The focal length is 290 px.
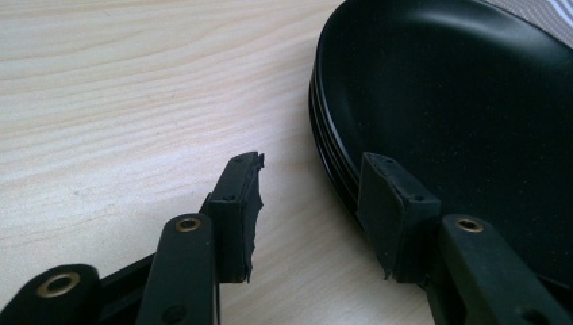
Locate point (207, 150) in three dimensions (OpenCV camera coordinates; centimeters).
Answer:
(-4.4, -0.6, 16.2)

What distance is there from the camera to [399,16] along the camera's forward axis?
0.198 meters

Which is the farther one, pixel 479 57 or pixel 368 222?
pixel 479 57

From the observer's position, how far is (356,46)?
179 millimetres

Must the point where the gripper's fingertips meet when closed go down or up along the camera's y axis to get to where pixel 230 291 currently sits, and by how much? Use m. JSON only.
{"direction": "down", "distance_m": 0.051}

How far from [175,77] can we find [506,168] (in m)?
0.212

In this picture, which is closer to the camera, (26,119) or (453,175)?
(26,119)

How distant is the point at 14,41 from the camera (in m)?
0.169

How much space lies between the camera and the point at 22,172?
0.136 m

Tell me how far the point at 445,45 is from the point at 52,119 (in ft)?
0.816

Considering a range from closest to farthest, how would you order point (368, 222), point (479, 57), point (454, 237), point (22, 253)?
point (454, 237)
point (368, 222)
point (22, 253)
point (479, 57)

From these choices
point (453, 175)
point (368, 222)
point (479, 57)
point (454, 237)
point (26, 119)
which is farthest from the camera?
point (479, 57)

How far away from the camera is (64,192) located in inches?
5.35

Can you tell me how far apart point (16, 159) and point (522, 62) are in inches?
12.44

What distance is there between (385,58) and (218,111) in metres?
0.113

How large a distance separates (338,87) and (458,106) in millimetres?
92

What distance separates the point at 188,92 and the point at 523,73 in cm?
23.3

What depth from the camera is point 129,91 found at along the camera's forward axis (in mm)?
169

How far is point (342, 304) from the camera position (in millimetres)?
139

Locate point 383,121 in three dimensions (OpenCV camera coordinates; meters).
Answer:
(0.058, -0.025, 0.176)

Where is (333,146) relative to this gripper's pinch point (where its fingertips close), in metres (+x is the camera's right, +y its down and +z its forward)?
(0.010, -0.014, 0.012)

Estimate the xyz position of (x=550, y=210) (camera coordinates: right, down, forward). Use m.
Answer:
(0.152, 0.028, 0.168)

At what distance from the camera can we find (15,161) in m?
0.137

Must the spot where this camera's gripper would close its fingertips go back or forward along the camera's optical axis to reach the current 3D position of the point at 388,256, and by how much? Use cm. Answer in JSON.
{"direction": "back", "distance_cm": 3.5}

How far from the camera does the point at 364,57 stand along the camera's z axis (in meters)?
0.182

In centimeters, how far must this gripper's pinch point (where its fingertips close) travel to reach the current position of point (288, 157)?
5.9

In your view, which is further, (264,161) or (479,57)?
(479,57)
